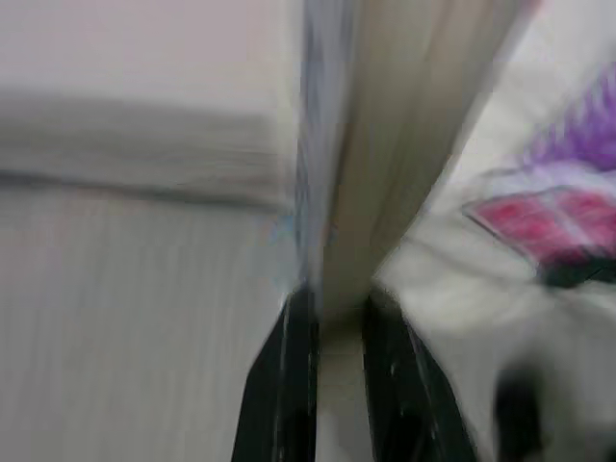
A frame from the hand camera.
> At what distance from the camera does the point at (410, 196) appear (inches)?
3
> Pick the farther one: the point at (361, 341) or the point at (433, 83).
point at (361, 341)
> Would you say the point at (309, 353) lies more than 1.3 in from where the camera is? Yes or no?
yes
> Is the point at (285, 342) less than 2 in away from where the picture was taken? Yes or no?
no
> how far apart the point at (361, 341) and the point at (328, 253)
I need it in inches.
1
